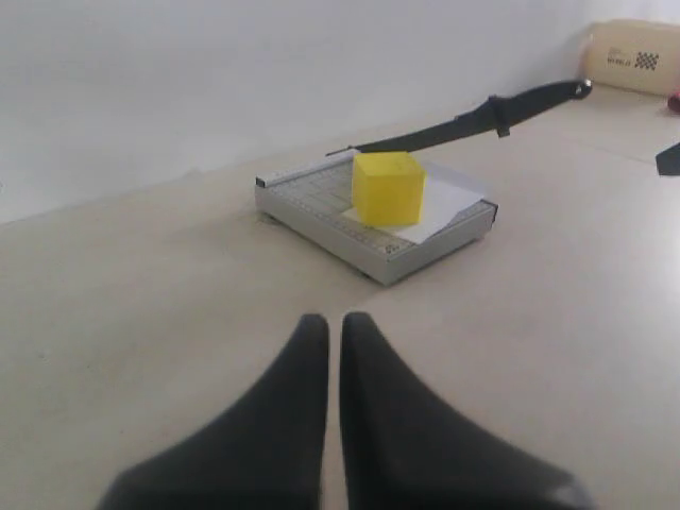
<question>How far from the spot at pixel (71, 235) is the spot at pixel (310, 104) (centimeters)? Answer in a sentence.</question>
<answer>In the real scene, the spot at pixel (310, 104) and the spot at pixel (71, 235) are separated by 40.3 cm, point to point.</answer>
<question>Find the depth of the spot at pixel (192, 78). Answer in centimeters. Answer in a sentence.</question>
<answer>Seen from the camera, the spot at pixel (192, 78) lies at a depth of 66.4 cm.</answer>
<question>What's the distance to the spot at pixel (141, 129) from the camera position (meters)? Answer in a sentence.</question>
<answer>In this image, the depth of the spot at pixel (141, 129) is roughly 0.650 m.</answer>
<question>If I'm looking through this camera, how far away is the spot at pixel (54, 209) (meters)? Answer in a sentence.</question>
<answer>The distance between the lens and the spot at pixel (54, 209) is 0.621 m.</answer>
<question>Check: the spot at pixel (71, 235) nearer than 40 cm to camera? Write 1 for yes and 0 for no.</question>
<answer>0</answer>
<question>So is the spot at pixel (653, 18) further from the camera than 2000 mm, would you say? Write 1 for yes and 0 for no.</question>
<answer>0</answer>
